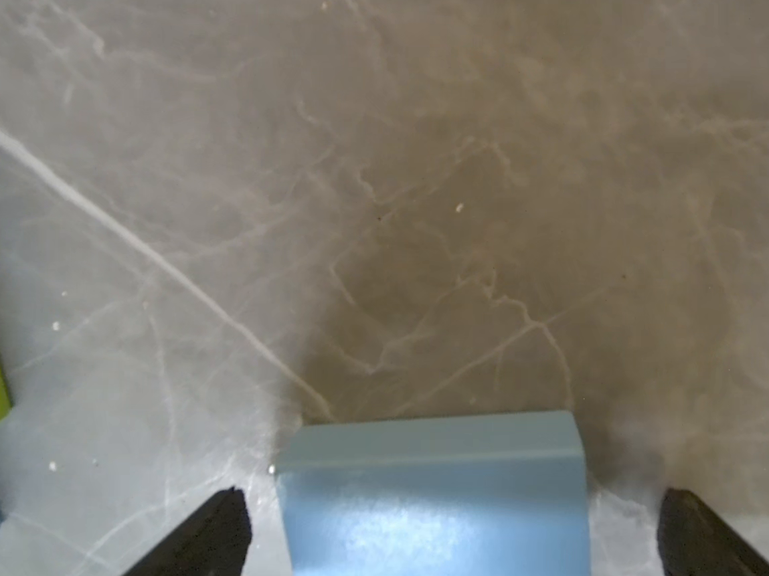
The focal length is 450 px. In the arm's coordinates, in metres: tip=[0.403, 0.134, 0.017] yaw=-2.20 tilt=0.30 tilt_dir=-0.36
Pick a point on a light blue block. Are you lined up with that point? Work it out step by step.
Light blue block: pixel (418, 504)
Going straight down, the gripper lands at: (445, 516)
Gap right in the image ≈ -0.006 m
Gap up in the image ≈ 0.006 m
Image right, in the arm's axes = (cos(yaw), sin(yaw)) = (cos(-2.20), sin(-2.20)) = (-0.589, -0.808)
Image up, in the arm's axes = (-sin(yaw), cos(yaw)) = (0.808, -0.589)
Move = gap right * image right + gap up * image up = -0.006 * (-0.589, -0.808) + 0.006 * (0.808, -0.589) = (0.008, 0.001) m
New position = tip + move = (0.403, 0.134) + (0.008, 0.001) = (0.411, 0.135) m
Length of the move = sqrt(0.008^2 + 0.001^2) = 0.008 m
Lined up (within 0.02 m)? 0.008 < 0.02, so yes
